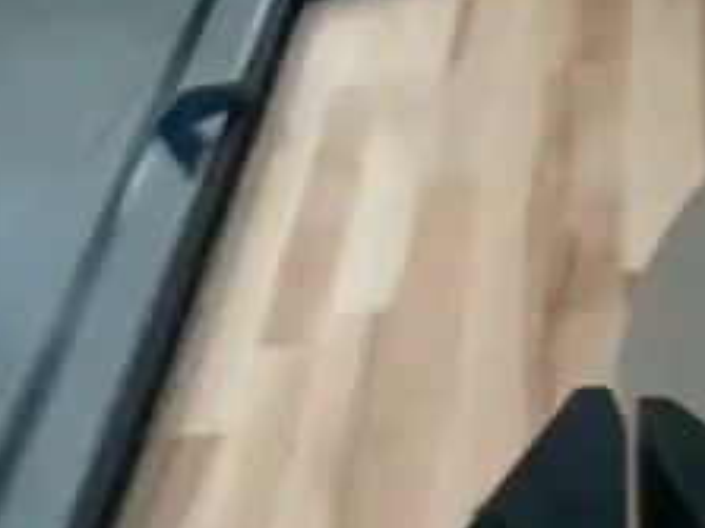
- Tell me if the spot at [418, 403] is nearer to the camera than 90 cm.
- Yes.
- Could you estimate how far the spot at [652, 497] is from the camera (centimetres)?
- 8.5 cm.
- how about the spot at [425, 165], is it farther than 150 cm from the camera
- No.
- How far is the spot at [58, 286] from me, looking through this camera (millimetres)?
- 2442 mm.
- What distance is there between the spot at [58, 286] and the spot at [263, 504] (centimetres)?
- 196.0 cm.
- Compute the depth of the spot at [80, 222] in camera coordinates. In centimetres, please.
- 256.8 cm.
